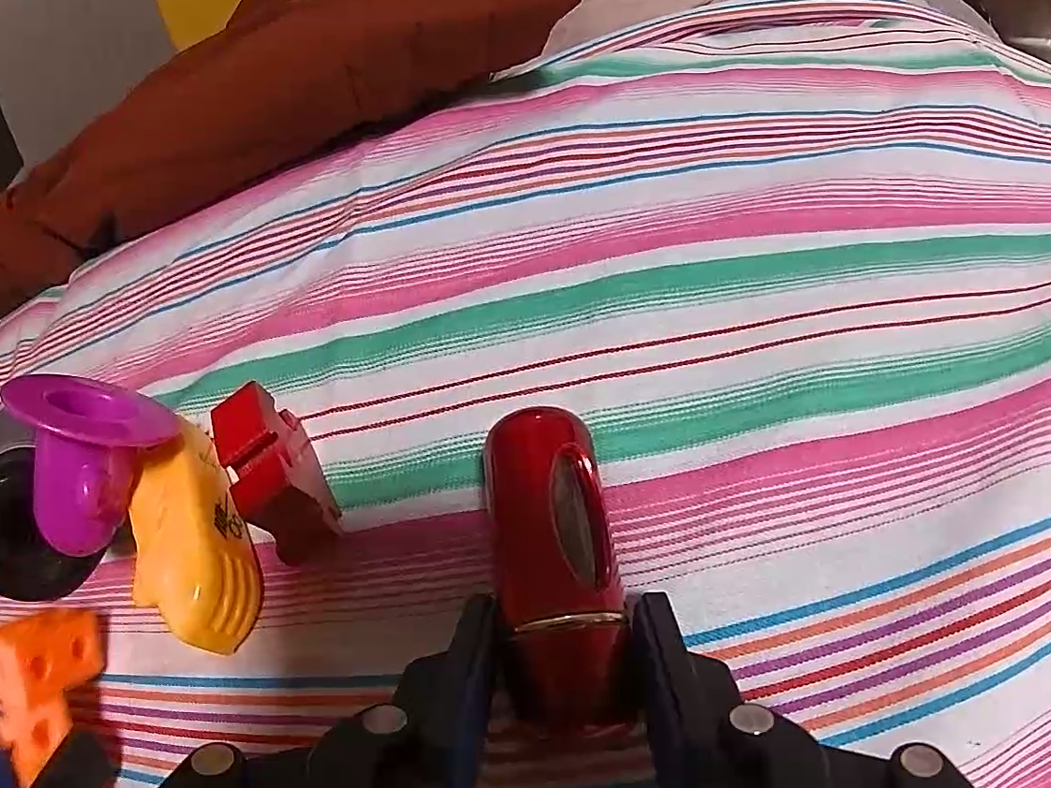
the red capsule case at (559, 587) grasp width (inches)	1
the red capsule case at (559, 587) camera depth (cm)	11
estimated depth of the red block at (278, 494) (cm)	12
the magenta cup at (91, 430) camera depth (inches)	4
